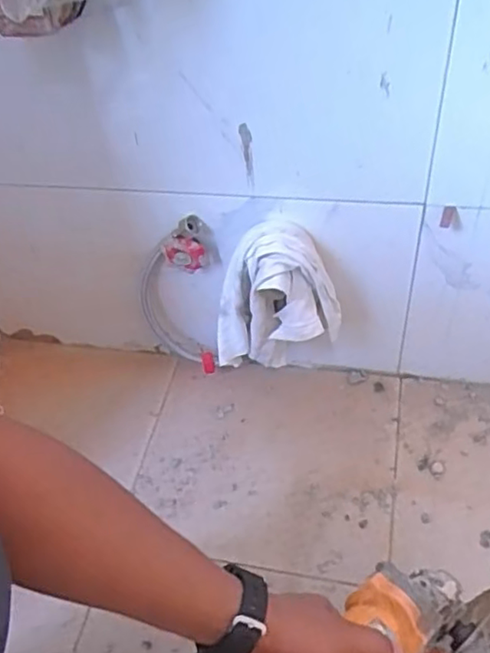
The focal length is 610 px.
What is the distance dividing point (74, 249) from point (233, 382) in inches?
10.58

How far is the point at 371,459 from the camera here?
745mm

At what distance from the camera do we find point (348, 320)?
75.1cm

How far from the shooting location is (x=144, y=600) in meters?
0.44

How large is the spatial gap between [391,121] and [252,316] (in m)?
0.25

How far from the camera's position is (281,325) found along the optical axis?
67.0 cm

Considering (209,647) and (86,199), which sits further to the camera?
(86,199)

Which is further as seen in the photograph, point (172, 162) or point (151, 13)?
point (172, 162)

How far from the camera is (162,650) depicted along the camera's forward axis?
24.97 inches

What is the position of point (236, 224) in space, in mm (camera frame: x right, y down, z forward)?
(-9, -113, 670)

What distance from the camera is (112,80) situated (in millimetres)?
617

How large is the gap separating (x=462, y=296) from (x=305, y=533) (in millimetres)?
321

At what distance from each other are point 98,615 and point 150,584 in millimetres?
278

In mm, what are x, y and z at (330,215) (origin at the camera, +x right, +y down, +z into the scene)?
(90, -116, 631)

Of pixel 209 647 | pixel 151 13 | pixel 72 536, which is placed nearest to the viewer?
pixel 72 536

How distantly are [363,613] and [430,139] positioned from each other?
0.42 metres

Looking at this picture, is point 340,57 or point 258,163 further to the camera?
point 258,163

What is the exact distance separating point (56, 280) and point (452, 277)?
0.51 m

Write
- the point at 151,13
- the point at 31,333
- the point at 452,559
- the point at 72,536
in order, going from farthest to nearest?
the point at 31,333 → the point at 452,559 → the point at 151,13 → the point at 72,536

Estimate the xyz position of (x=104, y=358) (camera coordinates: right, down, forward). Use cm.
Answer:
(-20.3, 4.6, 90.5)

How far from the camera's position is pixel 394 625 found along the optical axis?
0.51m

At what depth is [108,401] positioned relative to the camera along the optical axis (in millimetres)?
853

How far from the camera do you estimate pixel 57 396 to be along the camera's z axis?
87.8cm
